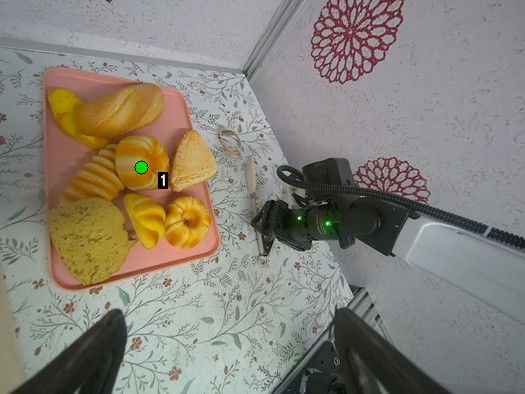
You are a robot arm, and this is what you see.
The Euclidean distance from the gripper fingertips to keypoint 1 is 30 centimeters.
